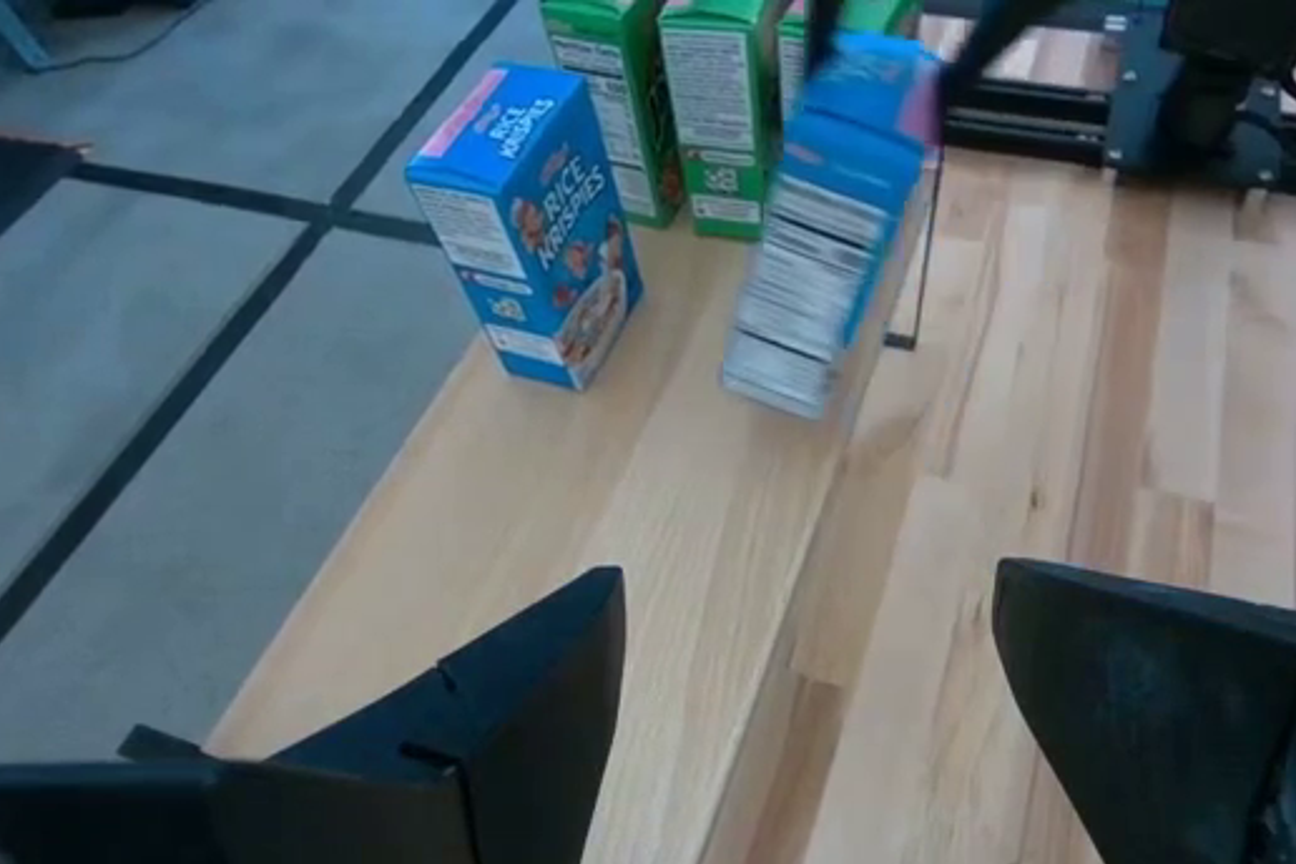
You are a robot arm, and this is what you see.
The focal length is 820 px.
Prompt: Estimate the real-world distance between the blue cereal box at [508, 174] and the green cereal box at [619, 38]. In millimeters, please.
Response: ~105mm

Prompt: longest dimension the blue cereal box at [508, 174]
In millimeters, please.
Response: ~132mm

